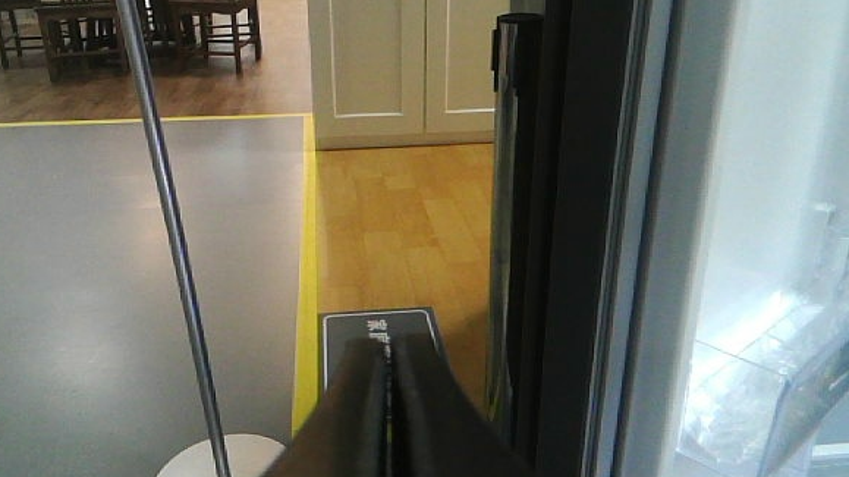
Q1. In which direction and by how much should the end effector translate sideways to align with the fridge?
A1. My estimate is 7.2 in to the right.

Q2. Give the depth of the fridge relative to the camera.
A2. I'd say 17.3 in.

